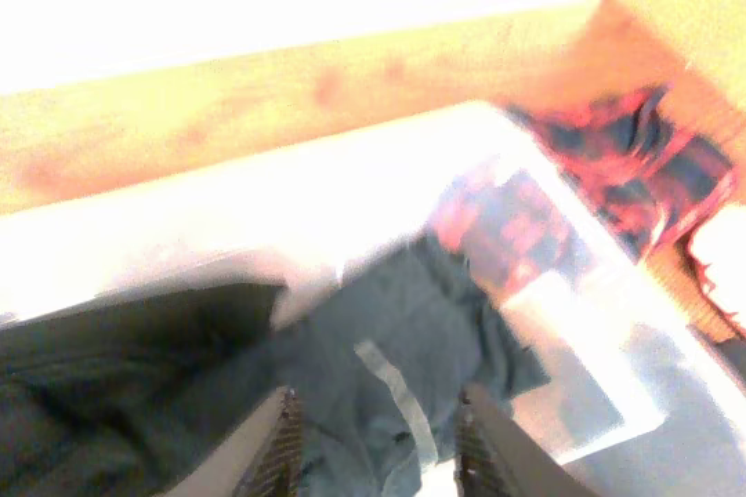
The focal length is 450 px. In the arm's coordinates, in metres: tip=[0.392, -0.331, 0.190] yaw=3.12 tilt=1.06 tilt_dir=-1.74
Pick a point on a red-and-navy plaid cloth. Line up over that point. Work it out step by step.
Red-and-navy plaid cloth: at (651, 177)
Where the gripper would land: (300, 473)
Gap right in the picture ≈ 0.306 m
Gap up in the picture ≈ 0.262 m
Picture right, in the arm's axes = (cos(yaw), sin(yaw)) = (cos(3.12), sin(3.12)) = (-1.000, 0.022)
Picture up, in the arm's axes = (-sin(yaw), cos(yaw)) = (-0.022, -1.000)
Move = gap right × picture right + gap up × picture up = 0.306 × (-1.000, 0.022) + 0.262 × (-0.022, -1.000) = (-0.312, -0.255) m
Goal = tip + move = (0.392, -0.331) + (-0.312, -0.255) = (0.080, -0.586) m
Length of the move = √((-0.312)² + (-0.255)²) = 0.403 m
Already lined up (within 0.02 m)? 0.403 ≥ 0.02, so no
